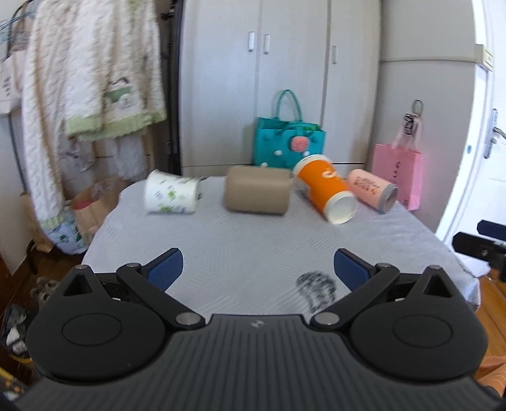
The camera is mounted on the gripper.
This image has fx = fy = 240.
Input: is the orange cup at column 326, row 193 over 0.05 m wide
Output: Yes.
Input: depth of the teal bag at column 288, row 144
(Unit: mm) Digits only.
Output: 911
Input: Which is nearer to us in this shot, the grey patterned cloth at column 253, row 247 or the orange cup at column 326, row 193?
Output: grey patterned cloth
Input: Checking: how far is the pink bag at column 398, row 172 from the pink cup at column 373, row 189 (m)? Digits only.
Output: 0.65
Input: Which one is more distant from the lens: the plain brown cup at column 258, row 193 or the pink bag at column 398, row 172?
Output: pink bag
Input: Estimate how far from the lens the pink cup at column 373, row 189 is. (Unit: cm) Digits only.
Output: 42
